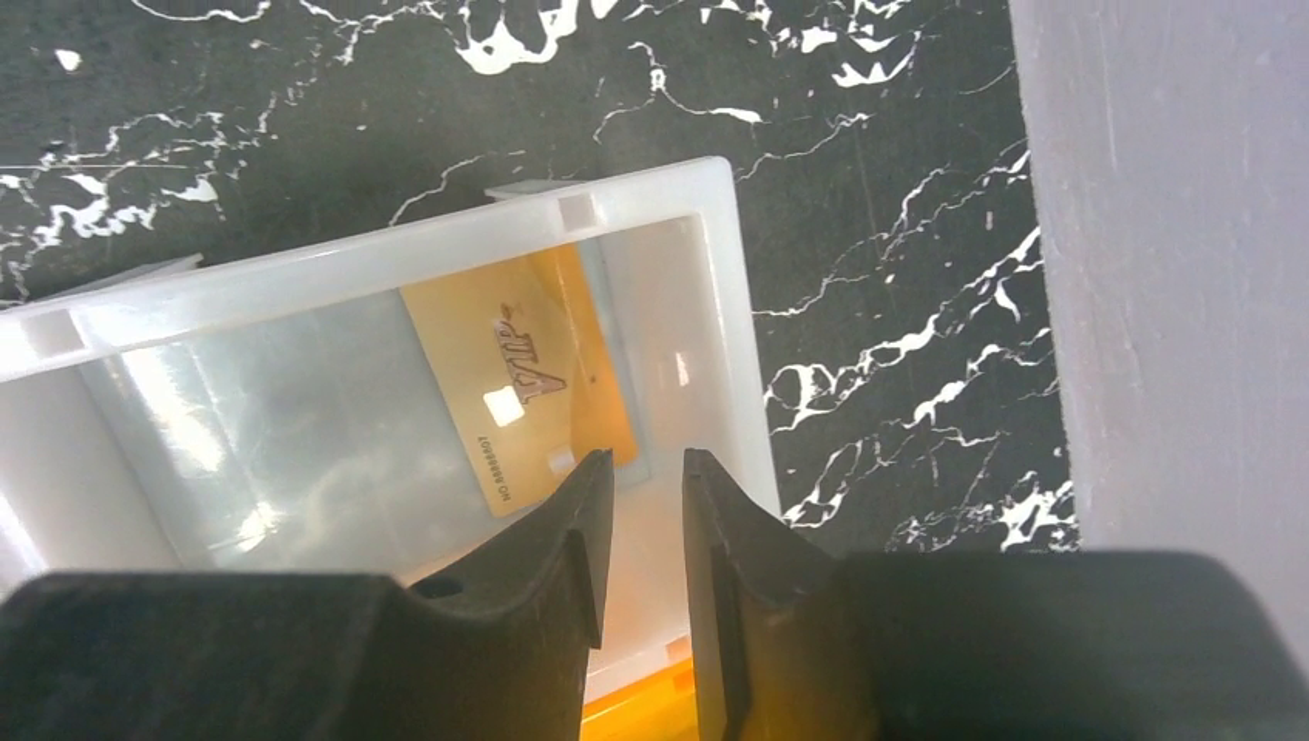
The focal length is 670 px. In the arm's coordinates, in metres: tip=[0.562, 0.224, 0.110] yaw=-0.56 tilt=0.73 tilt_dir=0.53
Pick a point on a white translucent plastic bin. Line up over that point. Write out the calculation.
White translucent plastic bin: at (352, 494)
Going straight down, the gripper lands at: (554, 383)
Error right in the picture ≈ -0.064 m
Error up in the picture ≈ -0.030 m
Picture right, in the arm's axes = (cos(yaw), sin(yaw)) = (cos(-0.56), sin(-0.56)) = (0.847, -0.531)
Picture up, in the arm's axes = (-sin(yaw), cos(yaw)) = (0.531, 0.847)
Move = error right × picture right + error up × picture up = -0.064 × (0.847, -0.531) + (-0.030) × (0.531, 0.847) = (-0.070, 0.009) m
Goal = tip + move = (0.562, 0.224) + (-0.070, 0.009) = (0.492, 0.233) m
Length of the move = √((-0.070)² + 0.009²) = 0.071 m
Lined up to begin with (within 0.02 m)? 0.071 ≥ 0.02, so no
